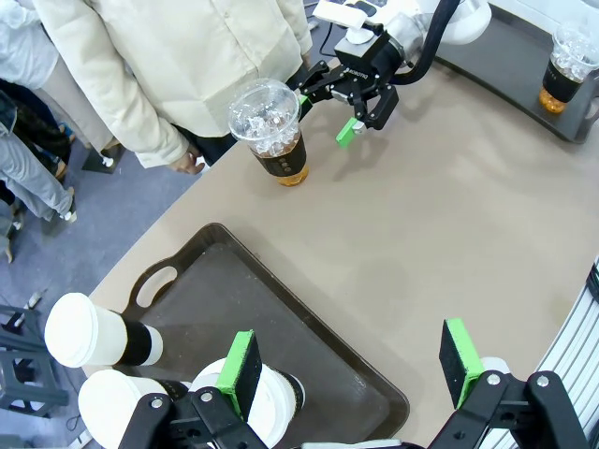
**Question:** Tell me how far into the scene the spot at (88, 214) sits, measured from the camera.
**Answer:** about 177.0 centimeters

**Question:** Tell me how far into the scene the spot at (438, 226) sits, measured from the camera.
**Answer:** about 44.8 centimeters

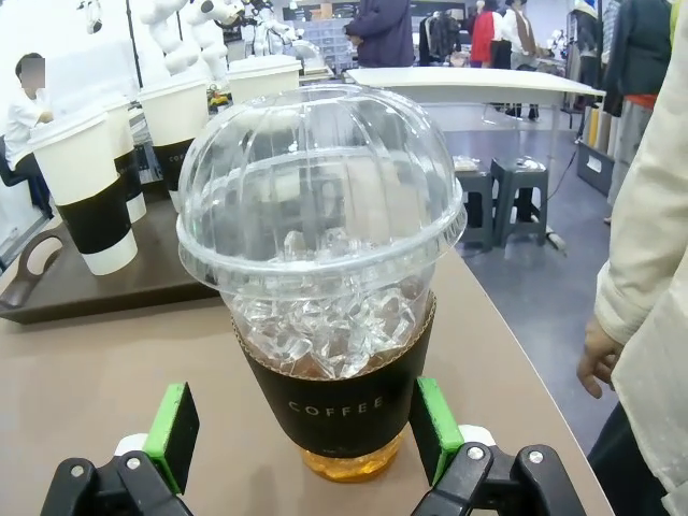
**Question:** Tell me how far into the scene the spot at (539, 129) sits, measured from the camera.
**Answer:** about 392.8 centimeters

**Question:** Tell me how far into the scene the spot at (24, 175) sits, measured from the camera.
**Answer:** about 195.0 centimeters

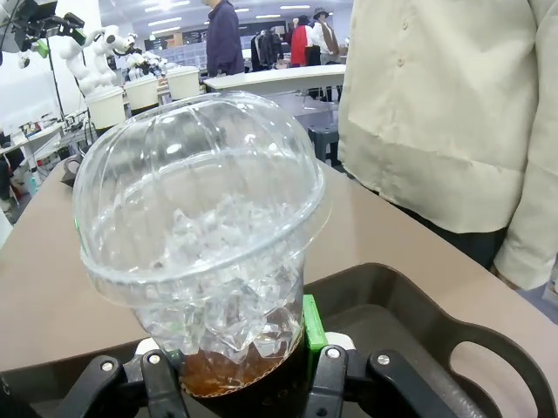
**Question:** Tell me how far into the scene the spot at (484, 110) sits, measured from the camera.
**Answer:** about 30.1 centimeters

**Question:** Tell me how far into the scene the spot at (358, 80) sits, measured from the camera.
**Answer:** about 49.8 centimeters

